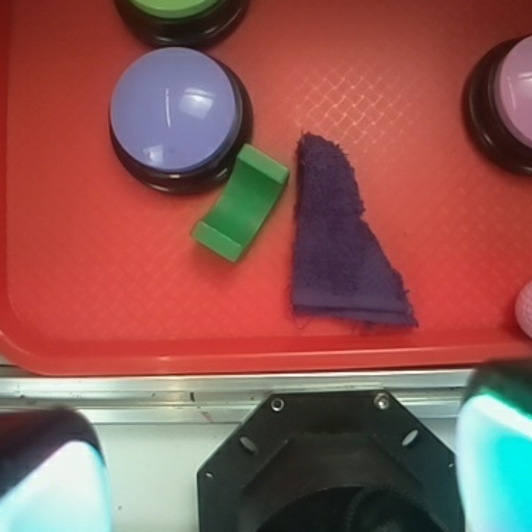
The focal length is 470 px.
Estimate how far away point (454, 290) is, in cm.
28.8
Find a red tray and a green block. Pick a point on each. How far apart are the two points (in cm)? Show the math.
Red tray: at (425, 4), depth ≈ 29.6 cm
Green block: at (240, 204), depth ≈ 27.9 cm
Offset across the image ≈ 17.7 cm
Depth offset = 29.6 − 27.9 = 1.7 cm
Total distance = √(offset across the image² + depth offset²) = √(17.7² + 1.7²) = 17.8 cm
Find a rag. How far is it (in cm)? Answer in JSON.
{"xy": [340, 240], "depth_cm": 27.7}
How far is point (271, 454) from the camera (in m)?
0.269
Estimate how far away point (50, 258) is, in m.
0.284
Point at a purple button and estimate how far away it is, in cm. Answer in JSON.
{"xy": [176, 113], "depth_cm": 25.8}
